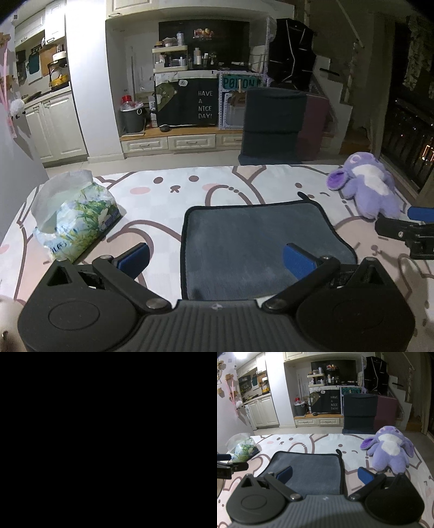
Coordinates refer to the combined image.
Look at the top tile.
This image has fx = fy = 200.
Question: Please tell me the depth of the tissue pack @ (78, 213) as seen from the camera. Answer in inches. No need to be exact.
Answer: approx. 11 inches

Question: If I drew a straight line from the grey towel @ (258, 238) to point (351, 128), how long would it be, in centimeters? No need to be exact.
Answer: approx. 299 centimeters

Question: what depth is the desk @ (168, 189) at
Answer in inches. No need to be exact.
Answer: approx. 18 inches

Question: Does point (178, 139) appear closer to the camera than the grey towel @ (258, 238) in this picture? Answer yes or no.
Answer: no

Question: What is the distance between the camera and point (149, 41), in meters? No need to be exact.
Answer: approx. 1.58 meters

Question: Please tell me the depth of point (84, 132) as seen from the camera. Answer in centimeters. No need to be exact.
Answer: approx. 172 centimeters

